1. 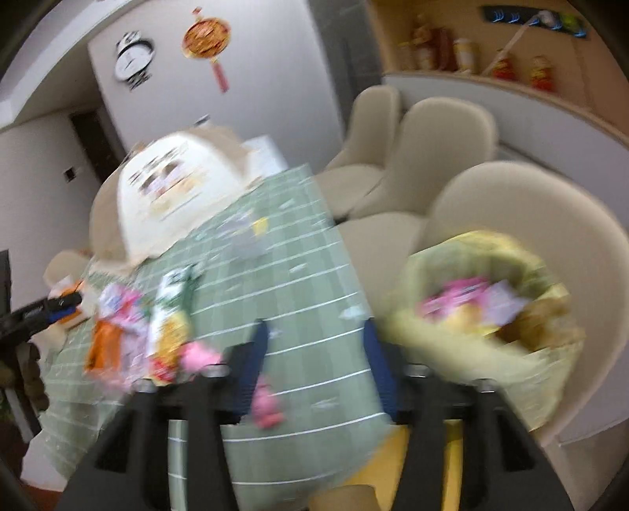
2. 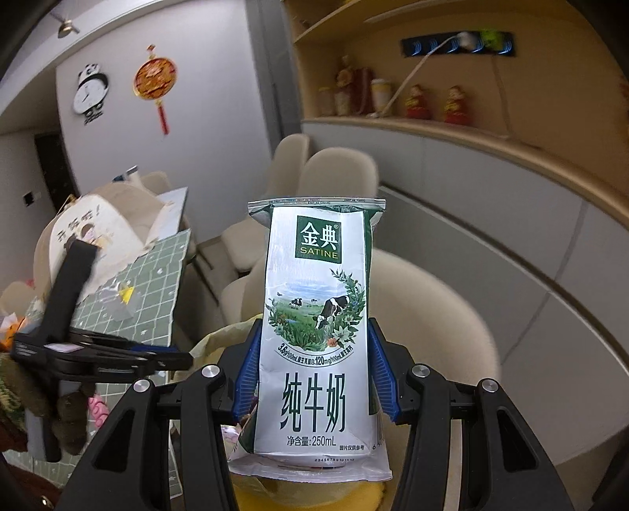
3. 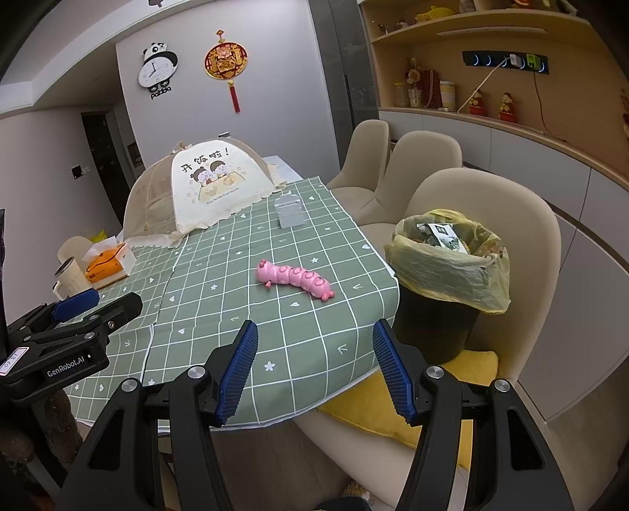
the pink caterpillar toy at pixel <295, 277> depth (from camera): 378 mm.
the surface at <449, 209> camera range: 459 mm.
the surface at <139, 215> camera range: 671 mm.
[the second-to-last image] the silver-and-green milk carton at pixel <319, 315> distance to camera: 103 mm.
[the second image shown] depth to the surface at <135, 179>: 901 mm.
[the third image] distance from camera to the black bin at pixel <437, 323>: 389 mm.
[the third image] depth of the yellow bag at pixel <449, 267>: 317 mm.
